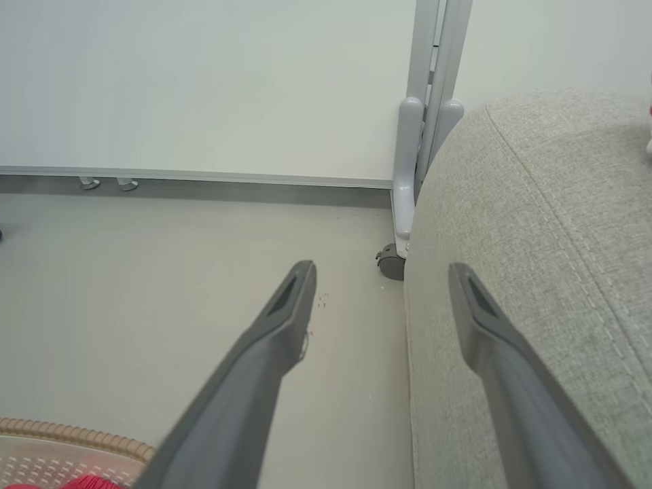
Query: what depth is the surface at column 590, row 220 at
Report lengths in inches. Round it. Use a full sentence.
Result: The surface at column 590, row 220 is at a depth of 5 in.
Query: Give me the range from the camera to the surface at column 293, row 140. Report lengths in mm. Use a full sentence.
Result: The range from the camera to the surface at column 293, row 140 is 614 mm.
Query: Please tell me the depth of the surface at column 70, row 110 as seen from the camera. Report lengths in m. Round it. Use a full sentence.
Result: In this image, the depth of the surface at column 70, row 110 is roughly 0.62 m.
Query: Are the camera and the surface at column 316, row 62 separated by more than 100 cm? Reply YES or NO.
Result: NO
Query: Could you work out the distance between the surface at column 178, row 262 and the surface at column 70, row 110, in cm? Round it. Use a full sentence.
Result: Between the surface at column 178, row 262 and the surface at column 70, row 110, the distance is 33 cm.
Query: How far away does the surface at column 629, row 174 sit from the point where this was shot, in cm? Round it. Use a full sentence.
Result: In camera coordinates, the surface at column 629, row 174 has a depth of 14 cm.
